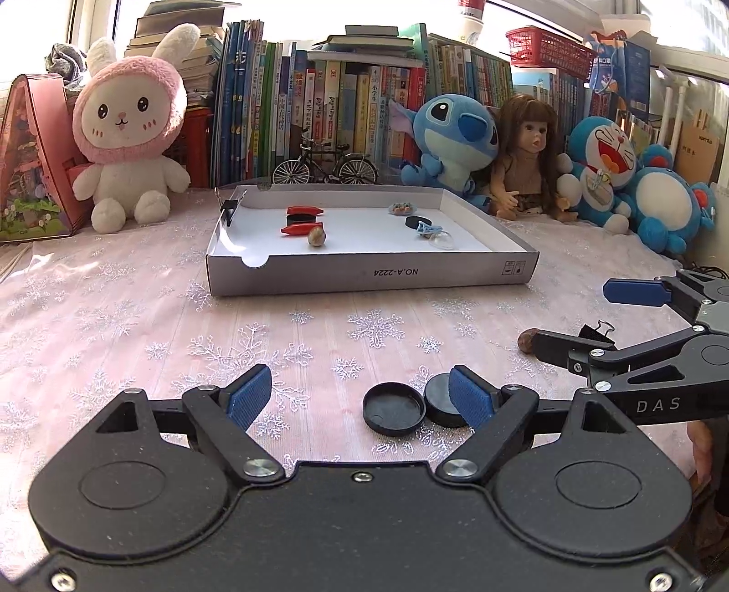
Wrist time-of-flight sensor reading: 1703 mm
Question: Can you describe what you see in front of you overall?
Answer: I see a table covered with a pale snowflake-patterned cloth, with two round black objects near my gripper and a shallow white box holding a few small items behind them. At the back are rows of books, several plush toys, a doll and a small model bicycle.

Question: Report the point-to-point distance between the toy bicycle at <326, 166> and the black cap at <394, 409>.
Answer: 48.1 cm

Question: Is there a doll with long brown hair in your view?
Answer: Yes, a doll with long brown hair sits among the toys at the back.

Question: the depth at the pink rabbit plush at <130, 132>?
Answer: 31.8 cm

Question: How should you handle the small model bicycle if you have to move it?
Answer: Grip the frame gently, avoiding the thin wheels.

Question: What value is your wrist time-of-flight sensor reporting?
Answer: My wrist time-of-flight sensor is reporting 1703 mm.

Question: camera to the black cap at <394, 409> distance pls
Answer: 17.5 cm

